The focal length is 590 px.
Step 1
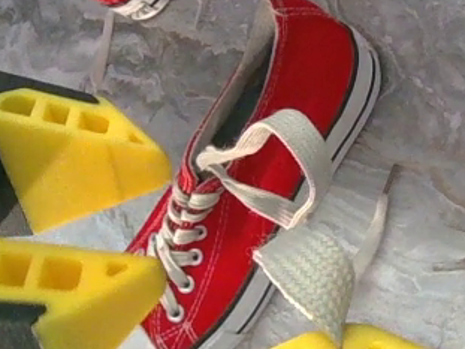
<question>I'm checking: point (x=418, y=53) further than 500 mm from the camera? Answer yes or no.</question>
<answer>No.</answer>
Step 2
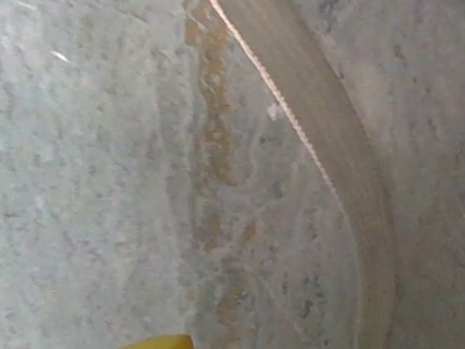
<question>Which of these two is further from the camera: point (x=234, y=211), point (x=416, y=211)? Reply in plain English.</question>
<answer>The farther one is point (x=234, y=211).</answer>
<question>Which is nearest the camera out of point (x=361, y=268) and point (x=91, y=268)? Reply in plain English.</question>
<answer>Point (x=361, y=268) sits closer.</answer>
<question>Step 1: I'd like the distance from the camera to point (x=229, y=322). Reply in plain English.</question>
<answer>About 326 mm from the camera.</answer>
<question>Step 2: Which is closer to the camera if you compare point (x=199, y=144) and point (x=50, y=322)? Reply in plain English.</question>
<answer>Point (x=199, y=144) is nearer the lens.</answer>
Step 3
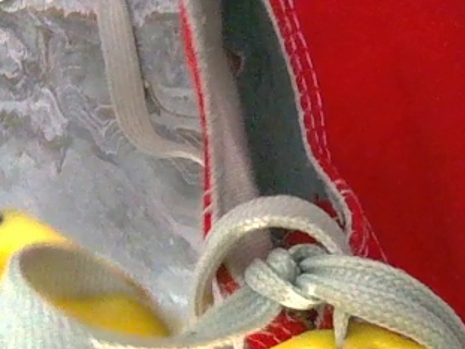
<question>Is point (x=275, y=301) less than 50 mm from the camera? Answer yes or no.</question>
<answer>No.</answer>
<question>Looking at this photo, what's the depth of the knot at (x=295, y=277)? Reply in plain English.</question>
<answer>Around 92 mm.</answer>
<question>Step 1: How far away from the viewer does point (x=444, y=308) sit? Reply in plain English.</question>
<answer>Close to 271 mm.</answer>
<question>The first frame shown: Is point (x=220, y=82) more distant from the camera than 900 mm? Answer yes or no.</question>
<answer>No.</answer>
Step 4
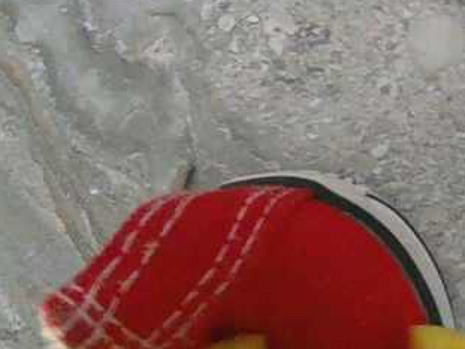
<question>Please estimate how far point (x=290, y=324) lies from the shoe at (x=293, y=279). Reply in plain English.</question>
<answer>Somewhere around 7 mm.</answer>
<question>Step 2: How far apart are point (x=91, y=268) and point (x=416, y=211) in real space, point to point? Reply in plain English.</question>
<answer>Estimated: 84 mm.</answer>
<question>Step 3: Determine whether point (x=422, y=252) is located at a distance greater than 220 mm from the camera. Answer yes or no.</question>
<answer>No.</answer>
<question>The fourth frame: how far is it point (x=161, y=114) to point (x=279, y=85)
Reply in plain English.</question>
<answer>I'd say 29 mm.</answer>
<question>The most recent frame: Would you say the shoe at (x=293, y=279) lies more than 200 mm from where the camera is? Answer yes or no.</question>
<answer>No.</answer>
